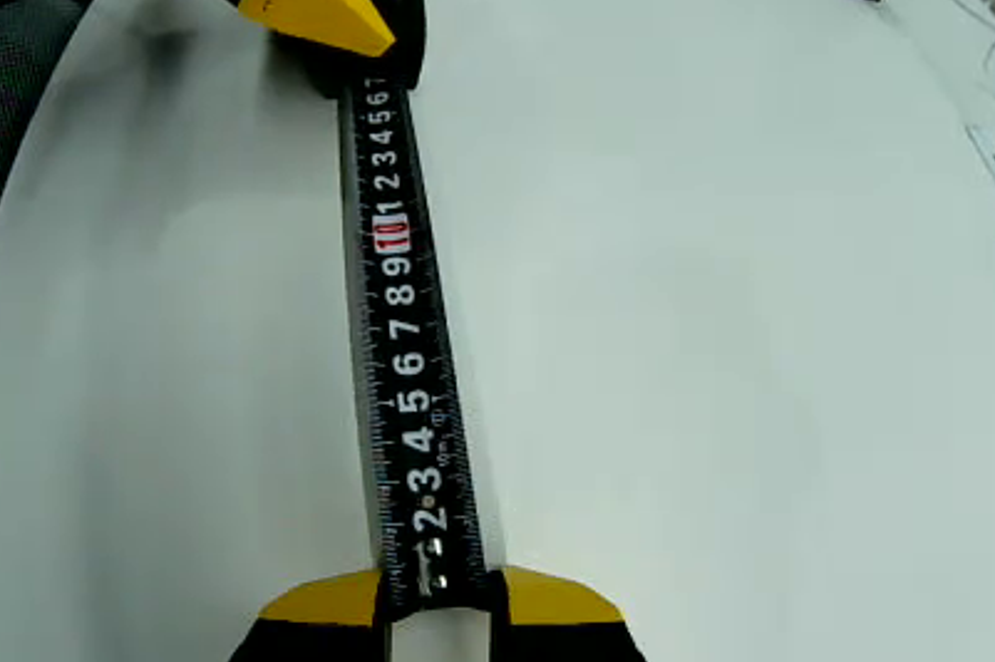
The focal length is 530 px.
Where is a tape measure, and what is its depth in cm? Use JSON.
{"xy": [413, 422], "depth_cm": 12.0}
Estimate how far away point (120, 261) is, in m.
0.161
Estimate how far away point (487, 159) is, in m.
0.173
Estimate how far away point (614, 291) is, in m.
0.155
